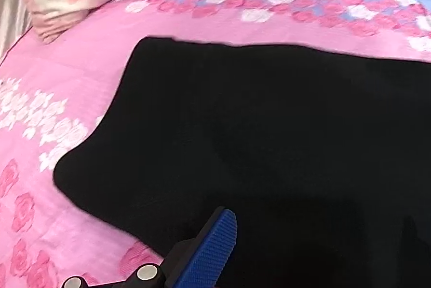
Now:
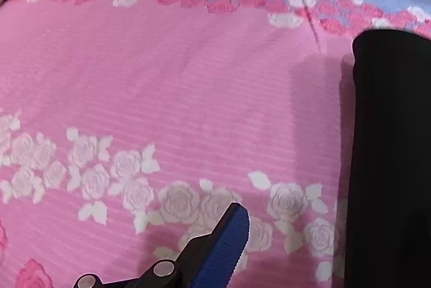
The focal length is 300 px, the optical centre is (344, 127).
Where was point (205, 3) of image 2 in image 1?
[344, 23]
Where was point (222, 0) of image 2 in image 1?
[360, 22]
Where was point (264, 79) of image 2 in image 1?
hidden
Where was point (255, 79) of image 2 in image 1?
hidden
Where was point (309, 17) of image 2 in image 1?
out of view
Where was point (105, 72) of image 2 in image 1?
hidden
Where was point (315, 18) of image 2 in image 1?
out of view
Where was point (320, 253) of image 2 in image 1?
out of view
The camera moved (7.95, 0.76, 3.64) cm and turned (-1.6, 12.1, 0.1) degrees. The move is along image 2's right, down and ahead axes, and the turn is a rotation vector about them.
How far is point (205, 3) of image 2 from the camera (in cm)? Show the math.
In image 1: (344, 23)
Lens distortion: too large to triangulate
Depth by eye ≈ 27.4 cm
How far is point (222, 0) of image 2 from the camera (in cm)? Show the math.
In image 1: (360, 22)
Lens distortion: too large to triangulate
Depth by eye ≈ 28.4 cm
